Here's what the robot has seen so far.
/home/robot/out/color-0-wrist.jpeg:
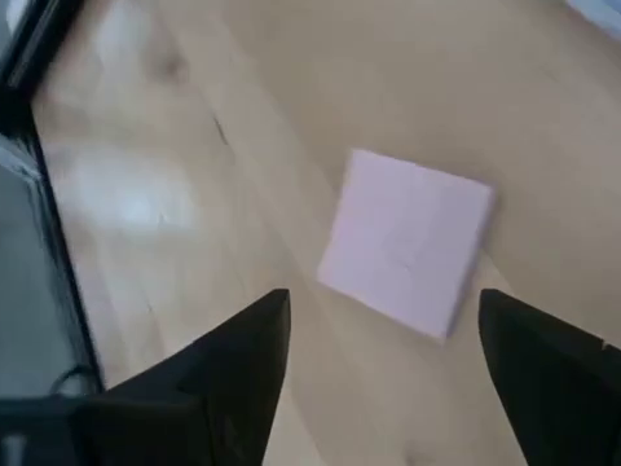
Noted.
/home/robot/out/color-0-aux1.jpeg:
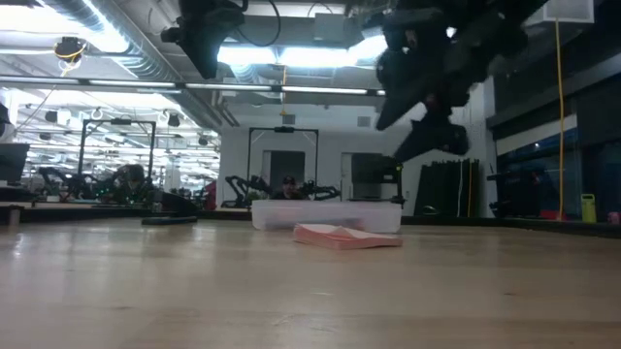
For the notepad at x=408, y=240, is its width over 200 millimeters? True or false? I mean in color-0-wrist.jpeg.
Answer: false
